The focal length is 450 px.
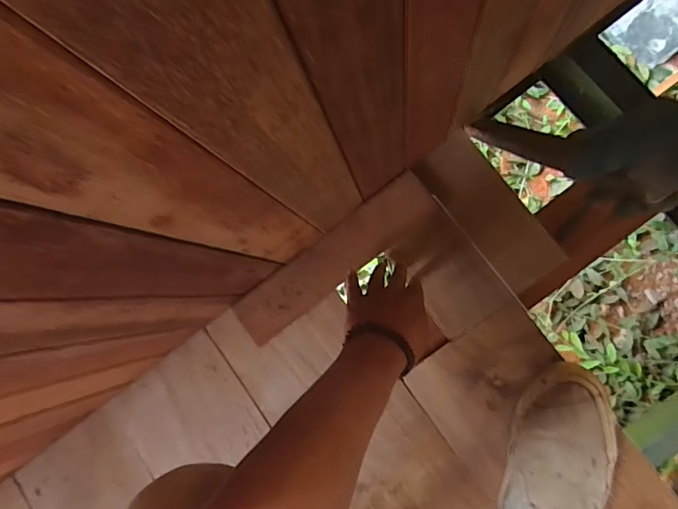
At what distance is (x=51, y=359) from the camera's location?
0.339 meters

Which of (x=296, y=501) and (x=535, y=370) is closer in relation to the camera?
(x=296, y=501)

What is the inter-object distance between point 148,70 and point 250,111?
71mm

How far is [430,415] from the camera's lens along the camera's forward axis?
0.550 metres

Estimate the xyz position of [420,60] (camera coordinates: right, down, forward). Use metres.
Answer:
(0.057, -0.137, 0.316)

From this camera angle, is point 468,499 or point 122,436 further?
point 122,436

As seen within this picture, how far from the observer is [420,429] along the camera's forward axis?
0.550 m

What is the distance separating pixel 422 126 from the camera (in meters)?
0.468

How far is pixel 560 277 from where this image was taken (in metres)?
0.560

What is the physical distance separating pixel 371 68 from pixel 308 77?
0.188 feet

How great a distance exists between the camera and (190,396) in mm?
599

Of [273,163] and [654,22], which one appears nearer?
[273,163]

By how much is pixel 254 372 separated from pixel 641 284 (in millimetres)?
1345

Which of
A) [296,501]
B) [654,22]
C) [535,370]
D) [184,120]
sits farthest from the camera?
[654,22]

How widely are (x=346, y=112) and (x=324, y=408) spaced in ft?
0.704

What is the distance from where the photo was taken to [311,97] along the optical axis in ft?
0.853

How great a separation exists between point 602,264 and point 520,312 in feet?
3.412

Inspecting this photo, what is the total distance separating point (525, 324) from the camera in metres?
0.537

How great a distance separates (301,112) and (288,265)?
12.89 inches

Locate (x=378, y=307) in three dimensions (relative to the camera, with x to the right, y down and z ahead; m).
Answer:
(0.043, 0.056, 0.480)

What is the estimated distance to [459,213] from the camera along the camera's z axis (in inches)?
22.93

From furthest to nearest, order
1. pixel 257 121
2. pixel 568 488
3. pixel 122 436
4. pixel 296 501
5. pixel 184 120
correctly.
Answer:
pixel 122 436 → pixel 568 488 → pixel 296 501 → pixel 257 121 → pixel 184 120

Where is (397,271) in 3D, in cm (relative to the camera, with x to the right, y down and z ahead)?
(7.2, 2.1, 55.6)
